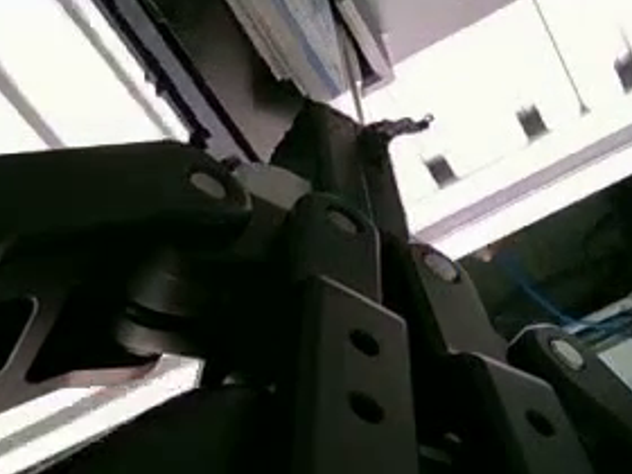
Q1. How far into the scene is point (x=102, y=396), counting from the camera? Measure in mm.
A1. That's 418 millimetres.

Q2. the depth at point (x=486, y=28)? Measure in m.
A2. Maybe 0.326 metres.

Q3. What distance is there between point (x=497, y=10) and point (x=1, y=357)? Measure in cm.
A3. My estimate is 25.9 centimetres.

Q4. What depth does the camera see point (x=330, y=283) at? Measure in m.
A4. 0.100 metres from the camera.

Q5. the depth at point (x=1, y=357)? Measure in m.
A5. I'd estimate 0.094 metres.

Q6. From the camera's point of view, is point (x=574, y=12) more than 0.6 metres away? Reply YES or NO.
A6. NO.

